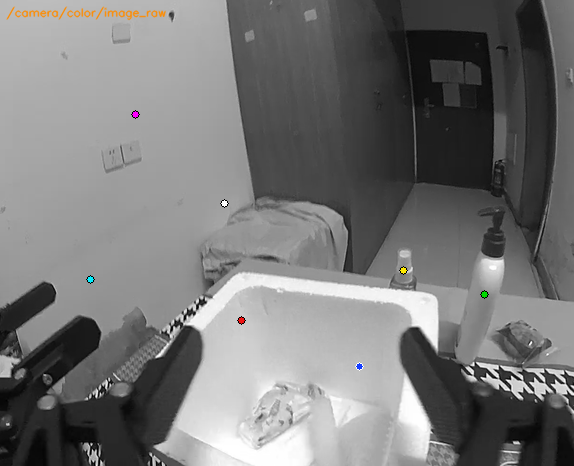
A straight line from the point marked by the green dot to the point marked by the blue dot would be 15.7 cm long.
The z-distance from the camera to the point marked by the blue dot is 23.5 cm.
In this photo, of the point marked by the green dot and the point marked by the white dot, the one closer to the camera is the point marked by the green dot.
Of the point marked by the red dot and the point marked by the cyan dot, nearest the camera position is the point marked by the red dot.
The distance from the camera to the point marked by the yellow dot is 33.4 cm.
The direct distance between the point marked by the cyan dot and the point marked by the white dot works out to 81.0 cm.
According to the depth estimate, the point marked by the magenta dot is 99.6 cm from the camera.
